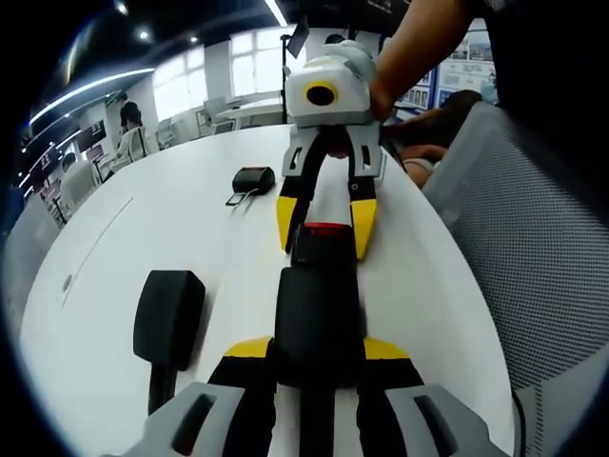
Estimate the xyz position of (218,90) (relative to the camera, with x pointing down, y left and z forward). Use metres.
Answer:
(-3.159, 1.986, 2.917)

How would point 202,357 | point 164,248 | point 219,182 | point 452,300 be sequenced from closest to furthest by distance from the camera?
point 202,357 < point 452,300 < point 164,248 < point 219,182

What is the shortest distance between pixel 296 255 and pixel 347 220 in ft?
0.298

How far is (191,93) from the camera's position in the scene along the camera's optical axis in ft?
9.152

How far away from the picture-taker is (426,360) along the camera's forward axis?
106 mm

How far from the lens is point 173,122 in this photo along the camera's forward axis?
3008 millimetres

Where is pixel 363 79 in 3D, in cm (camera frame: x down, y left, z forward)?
(-14.3, -4.3, 12.8)

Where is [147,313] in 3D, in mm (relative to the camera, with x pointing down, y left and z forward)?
(50, 119, 101)

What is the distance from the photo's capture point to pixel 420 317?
0.130m

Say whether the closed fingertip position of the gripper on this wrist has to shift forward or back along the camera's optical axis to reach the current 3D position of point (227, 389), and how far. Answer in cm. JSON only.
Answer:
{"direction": "back", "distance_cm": 6.3}

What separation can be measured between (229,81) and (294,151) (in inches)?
176.27

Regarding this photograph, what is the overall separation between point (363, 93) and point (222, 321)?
21.5cm

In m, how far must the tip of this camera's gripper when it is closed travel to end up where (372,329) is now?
0.039

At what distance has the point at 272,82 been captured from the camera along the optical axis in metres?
3.012

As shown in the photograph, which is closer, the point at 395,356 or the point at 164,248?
the point at 395,356

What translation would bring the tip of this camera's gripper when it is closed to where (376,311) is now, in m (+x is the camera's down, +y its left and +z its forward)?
(-0.008, -0.042, 0.021)

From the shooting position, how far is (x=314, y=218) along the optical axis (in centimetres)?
21.4

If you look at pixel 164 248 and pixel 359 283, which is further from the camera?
pixel 164 248

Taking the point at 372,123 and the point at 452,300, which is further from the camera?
the point at 372,123

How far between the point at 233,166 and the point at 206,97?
14.637ft

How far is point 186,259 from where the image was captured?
0.175 m

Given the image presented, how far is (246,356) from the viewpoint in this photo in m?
0.079

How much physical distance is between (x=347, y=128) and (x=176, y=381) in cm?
26.0

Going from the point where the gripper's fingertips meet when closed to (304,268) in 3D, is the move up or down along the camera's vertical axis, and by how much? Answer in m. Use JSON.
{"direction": "up", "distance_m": 0.043}

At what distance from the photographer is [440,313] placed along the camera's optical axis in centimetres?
13.0

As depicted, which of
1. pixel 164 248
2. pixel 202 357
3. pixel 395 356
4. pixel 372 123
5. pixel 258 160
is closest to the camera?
pixel 395 356
